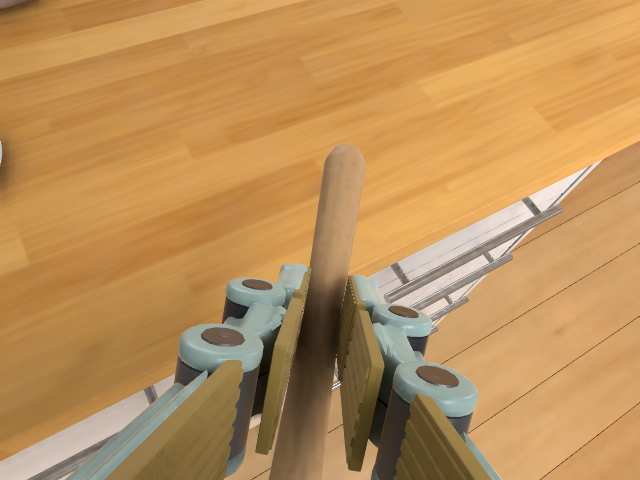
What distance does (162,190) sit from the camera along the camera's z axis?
0.44 m

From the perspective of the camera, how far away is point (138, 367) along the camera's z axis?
36.4 cm

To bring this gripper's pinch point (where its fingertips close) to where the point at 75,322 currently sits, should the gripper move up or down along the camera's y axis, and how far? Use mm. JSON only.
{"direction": "down", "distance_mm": 30}

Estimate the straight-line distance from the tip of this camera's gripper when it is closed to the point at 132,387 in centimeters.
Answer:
23.8

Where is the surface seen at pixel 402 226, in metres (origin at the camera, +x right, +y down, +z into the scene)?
(0.076, -0.012, 0.452)

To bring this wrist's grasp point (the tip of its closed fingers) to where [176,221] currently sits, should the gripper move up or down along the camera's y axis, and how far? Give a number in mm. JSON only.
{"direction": "up", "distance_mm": 49}

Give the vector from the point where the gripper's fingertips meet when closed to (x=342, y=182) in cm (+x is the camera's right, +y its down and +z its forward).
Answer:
(1.0, -6.2, 4.9)

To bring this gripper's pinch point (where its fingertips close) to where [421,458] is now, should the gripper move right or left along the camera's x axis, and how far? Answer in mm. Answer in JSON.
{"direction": "right", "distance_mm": 21}

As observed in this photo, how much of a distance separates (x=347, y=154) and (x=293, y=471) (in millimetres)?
152

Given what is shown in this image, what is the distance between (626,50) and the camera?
0.62m

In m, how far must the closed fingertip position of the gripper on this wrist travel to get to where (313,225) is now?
0.25

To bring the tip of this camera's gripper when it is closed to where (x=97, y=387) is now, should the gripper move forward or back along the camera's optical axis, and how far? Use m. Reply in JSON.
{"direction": "forward", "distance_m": 0.157}

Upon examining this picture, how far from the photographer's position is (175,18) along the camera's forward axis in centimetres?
54.9

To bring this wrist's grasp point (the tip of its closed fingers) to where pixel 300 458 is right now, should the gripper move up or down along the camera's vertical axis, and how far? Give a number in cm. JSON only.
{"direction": "down", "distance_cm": 4.8}

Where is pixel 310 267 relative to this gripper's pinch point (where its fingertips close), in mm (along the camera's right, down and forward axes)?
(-6, -20, 32)

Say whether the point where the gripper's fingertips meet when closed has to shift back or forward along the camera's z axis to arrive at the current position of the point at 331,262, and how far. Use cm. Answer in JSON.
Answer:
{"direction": "forward", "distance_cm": 2.7}

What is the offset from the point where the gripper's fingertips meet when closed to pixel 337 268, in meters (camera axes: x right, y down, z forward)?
(0.007, -0.020, 0.027)

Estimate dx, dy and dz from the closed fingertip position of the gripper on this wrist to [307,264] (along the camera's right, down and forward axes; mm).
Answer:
(-12, -12, 224)
